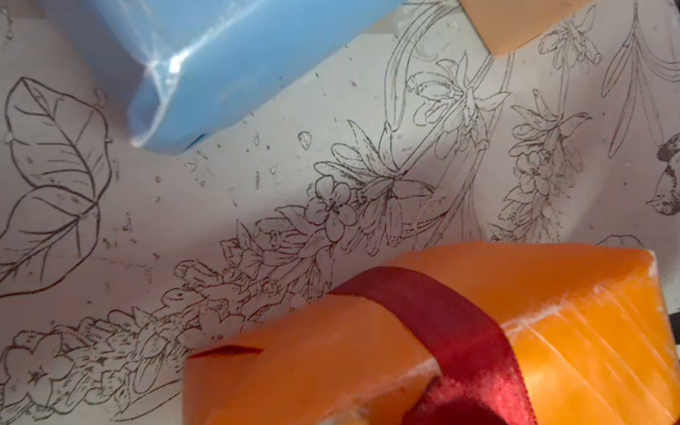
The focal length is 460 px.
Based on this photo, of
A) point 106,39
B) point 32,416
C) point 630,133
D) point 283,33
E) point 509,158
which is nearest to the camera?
point 106,39

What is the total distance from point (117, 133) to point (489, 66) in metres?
0.157

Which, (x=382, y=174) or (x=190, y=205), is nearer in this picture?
(x=190, y=205)

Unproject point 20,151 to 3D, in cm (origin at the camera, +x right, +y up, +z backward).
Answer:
(-10.0, 1.8, -15.1)

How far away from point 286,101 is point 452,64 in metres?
0.079

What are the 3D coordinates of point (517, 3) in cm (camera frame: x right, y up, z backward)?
(7.1, 7.8, -17.9)

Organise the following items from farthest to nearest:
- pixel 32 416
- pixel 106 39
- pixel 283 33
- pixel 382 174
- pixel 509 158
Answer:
1. pixel 509 158
2. pixel 382 174
3. pixel 32 416
4. pixel 283 33
5. pixel 106 39

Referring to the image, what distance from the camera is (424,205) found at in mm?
197

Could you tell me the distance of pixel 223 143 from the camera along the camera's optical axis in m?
0.171

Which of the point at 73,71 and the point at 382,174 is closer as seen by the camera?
the point at 73,71

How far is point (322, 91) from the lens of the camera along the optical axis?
0.604 ft

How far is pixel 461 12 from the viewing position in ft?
0.679

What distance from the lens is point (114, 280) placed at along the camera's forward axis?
0.158 meters

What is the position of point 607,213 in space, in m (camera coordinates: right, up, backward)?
(0.136, 0.000, -0.230)

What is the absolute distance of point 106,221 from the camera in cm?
15.8

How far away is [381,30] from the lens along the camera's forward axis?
0.637 ft

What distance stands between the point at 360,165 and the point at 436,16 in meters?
0.074

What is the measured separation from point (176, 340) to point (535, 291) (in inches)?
4.62

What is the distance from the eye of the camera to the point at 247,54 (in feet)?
0.369

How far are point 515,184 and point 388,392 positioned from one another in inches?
5.51

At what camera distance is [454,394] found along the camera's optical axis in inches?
4.15

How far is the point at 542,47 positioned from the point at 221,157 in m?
0.162

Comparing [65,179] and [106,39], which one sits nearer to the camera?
[106,39]
